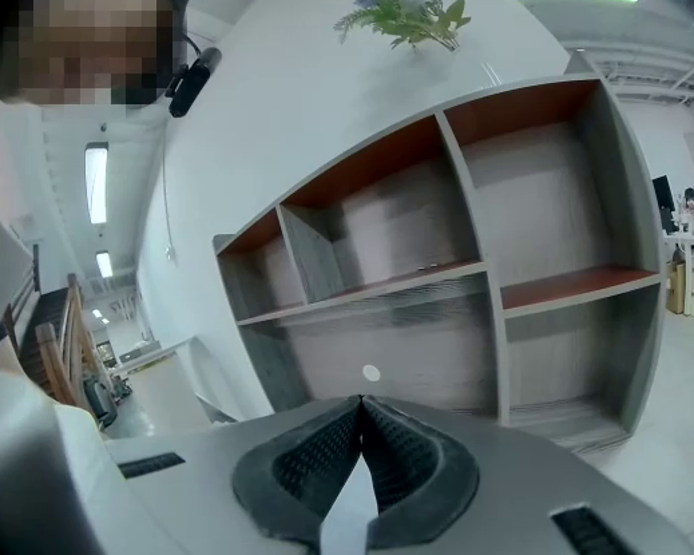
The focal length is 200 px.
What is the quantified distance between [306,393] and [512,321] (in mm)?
656

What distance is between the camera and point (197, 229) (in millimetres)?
917

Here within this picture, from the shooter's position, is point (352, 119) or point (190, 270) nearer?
point (352, 119)

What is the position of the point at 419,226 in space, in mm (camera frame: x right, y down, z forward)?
(138, -100, 375)

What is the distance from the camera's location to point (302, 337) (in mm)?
589

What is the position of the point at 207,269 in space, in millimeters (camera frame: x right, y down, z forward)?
(-679, -51, 901)

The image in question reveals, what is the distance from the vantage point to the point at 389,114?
14.44 inches

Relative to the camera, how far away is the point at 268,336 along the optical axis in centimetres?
61.1

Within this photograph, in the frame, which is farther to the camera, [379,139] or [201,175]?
[201,175]

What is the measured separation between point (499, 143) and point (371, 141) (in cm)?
23.4

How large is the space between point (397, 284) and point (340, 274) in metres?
0.22

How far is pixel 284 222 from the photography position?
379 mm

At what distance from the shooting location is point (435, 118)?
22.3 centimetres

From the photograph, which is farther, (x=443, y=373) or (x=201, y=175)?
(x=201, y=175)

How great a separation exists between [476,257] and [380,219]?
203mm

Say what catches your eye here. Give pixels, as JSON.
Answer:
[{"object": "small green plant", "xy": [405, 16]}]

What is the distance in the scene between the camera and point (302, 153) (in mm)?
497

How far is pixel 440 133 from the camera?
24.2cm
